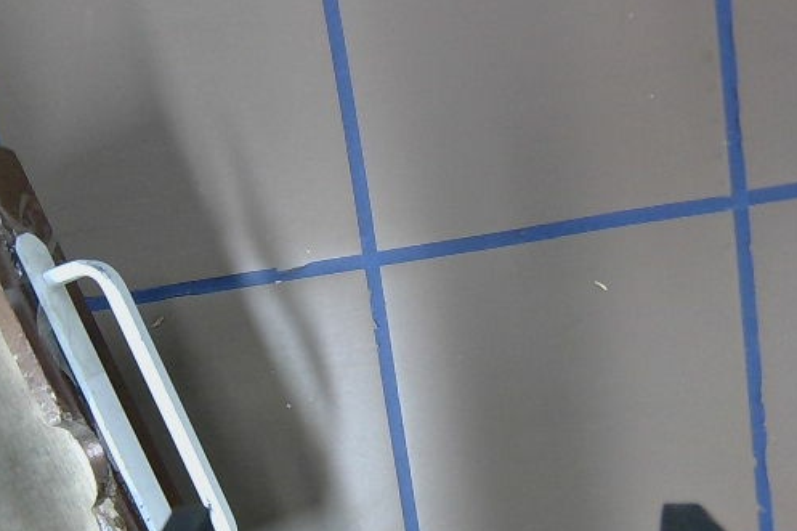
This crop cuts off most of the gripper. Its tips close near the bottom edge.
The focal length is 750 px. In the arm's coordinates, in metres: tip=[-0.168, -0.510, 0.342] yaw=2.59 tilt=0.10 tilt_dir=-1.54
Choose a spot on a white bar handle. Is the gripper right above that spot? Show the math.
White bar handle: at (50, 276)
Where the gripper would land: (438, 334)
Offset right in the image ≈ -0.182 m
Offset up in the image ≈ 0.046 m
Image right, in the arm's axes = (cos(yaw), sin(yaw)) = (cos(2.59), sin(2.59)) = (-0.852, 0.524)
Image up, in the arm's axes = (-sin(yaw), cos(yaw)) = (-0.524, -0.852)
Move = offset right * image right + offset up * image up = -0.182 * (-0.852, 0.524) + 0.046 * (-0.524, -0.852) = (0.131, -0.135) m
Goal = tip + move = (-0.168, -0.510) + (0.131, -0.135) = (-0.037, -0.645) m
Length of the move = sqrt(0.131^2 + (-0.135)^2) = 0.188 m
Lined up (within 0.02 m)? 0.188 >= 0.02, so no
